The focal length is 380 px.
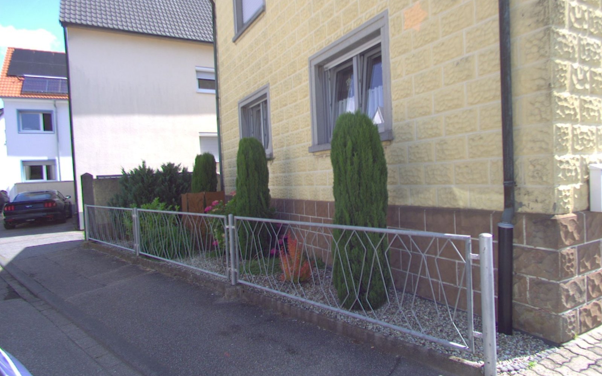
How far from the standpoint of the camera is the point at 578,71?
2851mm

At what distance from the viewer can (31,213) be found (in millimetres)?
14048

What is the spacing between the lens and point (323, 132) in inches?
232

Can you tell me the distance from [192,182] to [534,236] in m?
8.87

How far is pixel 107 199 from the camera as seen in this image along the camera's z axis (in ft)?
30.8

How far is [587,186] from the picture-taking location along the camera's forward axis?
2.91 meters

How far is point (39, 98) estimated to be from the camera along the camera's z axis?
2222 centimetres

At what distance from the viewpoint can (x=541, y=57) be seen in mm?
2800

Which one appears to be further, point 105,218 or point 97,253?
point 105,218

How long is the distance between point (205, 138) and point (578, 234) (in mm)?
13304

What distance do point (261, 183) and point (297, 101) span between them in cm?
147

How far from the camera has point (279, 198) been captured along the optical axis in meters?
7.17

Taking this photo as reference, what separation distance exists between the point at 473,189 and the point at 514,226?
1.54 feet

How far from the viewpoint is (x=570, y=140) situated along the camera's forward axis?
2.82 m

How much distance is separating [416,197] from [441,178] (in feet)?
1.32

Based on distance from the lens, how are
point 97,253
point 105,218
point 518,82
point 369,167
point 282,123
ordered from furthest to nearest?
point 105,218 → point 97,253 → point 282,123 → point 369,167 → point 518,82

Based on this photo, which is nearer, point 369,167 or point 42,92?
point 369,167

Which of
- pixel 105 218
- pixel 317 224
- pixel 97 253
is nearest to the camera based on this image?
pixel 317 224

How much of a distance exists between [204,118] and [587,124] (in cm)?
1310

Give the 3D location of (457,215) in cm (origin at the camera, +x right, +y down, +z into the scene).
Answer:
(150, 25, 354)

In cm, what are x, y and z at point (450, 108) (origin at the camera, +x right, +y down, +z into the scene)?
(144, -75, 358)

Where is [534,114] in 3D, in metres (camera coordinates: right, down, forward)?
(1.84, -0.56, 2.89)

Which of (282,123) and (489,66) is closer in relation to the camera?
(489,66)
